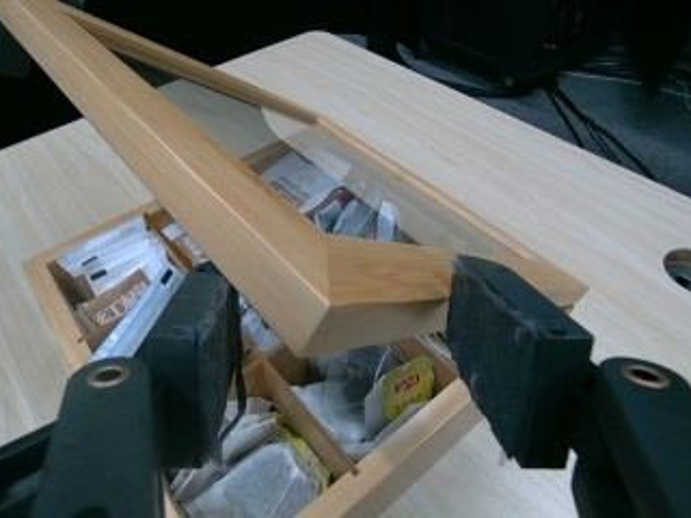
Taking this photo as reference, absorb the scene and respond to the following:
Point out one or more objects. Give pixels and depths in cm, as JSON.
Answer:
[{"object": "lid", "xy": [204, 203], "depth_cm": 8.9}]

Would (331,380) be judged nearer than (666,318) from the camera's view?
Yes

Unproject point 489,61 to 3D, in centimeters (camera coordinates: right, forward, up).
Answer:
(50.1, 169.5, 69.6)

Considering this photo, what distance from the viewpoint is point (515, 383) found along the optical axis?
7.4 cm

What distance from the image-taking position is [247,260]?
8.2 centimetres

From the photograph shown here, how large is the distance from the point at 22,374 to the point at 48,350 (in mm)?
22

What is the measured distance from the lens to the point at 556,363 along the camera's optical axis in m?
0.071

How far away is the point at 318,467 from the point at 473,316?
0.570 ft

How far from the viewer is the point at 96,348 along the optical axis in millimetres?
240

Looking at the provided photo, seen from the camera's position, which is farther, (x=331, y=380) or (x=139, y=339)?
(x=331, y=380)

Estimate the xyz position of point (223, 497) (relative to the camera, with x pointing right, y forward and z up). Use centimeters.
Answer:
(-5.6, 20.8, -10.8)

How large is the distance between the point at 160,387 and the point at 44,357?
310 mm

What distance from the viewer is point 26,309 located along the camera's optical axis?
13.22 inches

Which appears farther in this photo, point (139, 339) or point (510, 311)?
point (139, 339)

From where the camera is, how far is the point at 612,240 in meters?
0.404

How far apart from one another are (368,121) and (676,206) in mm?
296

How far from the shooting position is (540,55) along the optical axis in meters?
1.653

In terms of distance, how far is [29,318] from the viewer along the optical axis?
0.331 m
